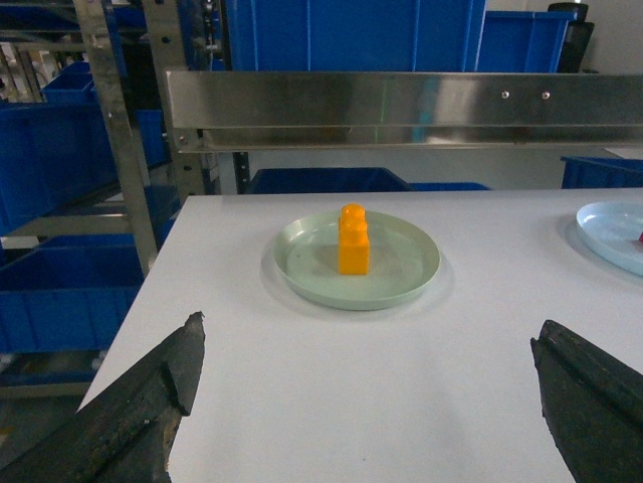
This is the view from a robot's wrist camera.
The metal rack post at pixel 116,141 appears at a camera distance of 63 cm.
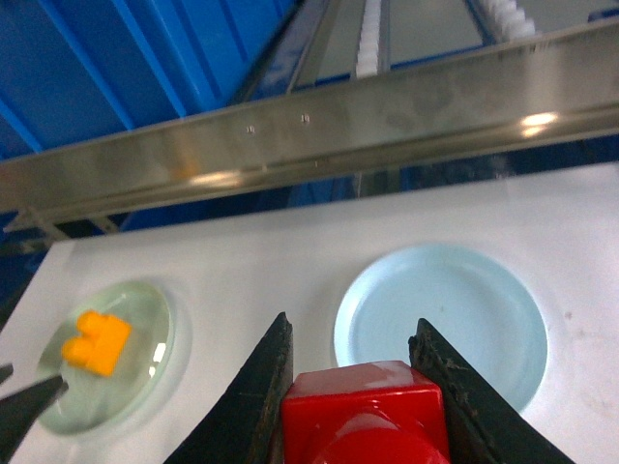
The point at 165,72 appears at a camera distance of 36 cm.
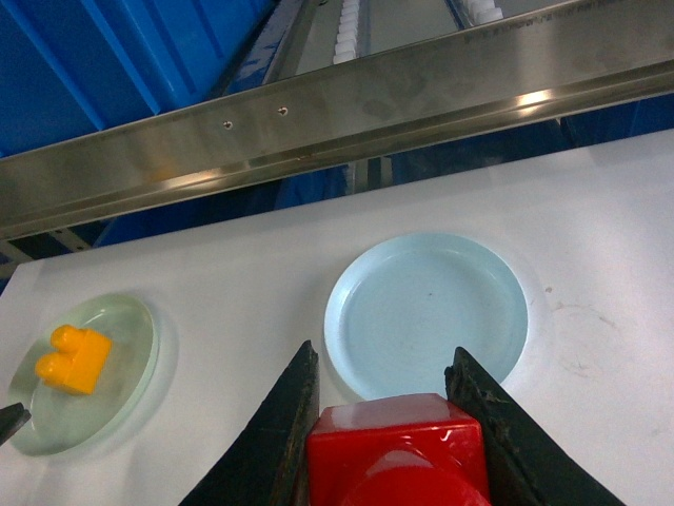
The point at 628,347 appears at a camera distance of 34 cm.
